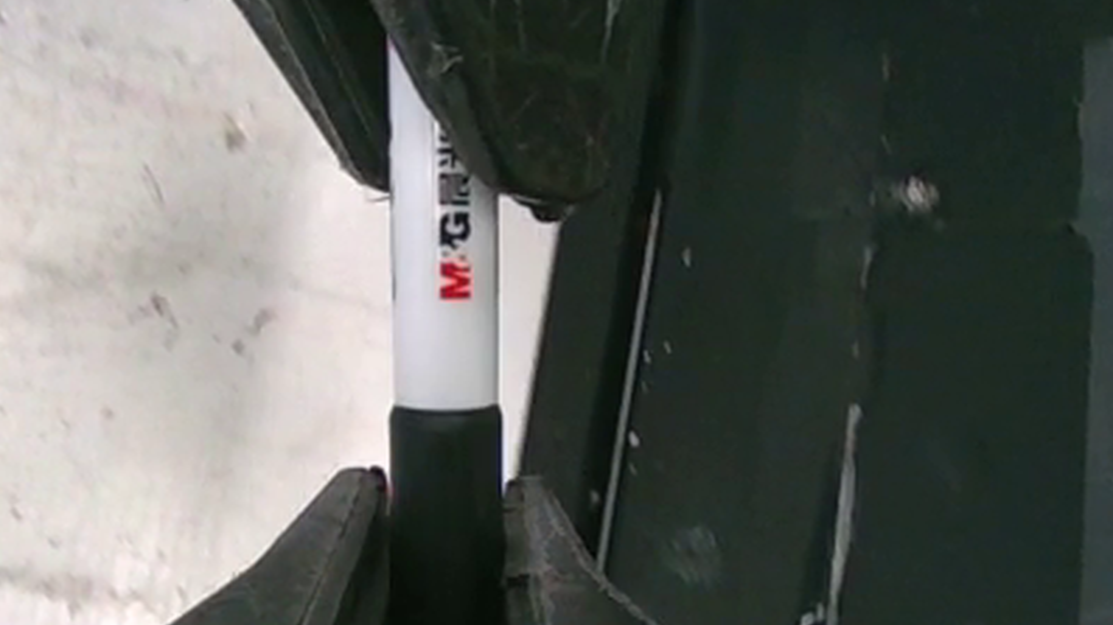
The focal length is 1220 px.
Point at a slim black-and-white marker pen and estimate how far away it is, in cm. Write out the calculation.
Pixel: (441, 205)
Edge pixels: (391, 444), (500, 444)
Apparent span = 500 − 391 = 109 px
Physical span ≈ 1.0 cm
Depth = focal length × physical span ÷ apparent span = 1220 × 1.0 ÷ 109 = 11.2 cm
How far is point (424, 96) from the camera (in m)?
0.102
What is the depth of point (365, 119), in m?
0.114
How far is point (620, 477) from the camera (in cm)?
33.9
